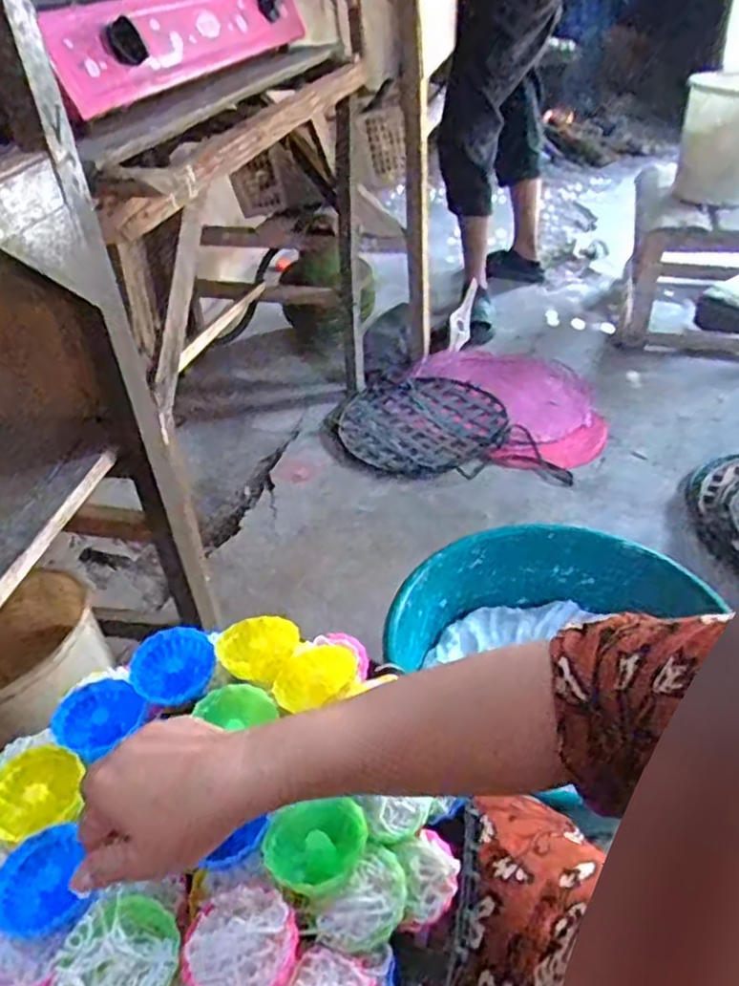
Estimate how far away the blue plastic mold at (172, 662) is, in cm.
54.6
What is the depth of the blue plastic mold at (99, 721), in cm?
52.5
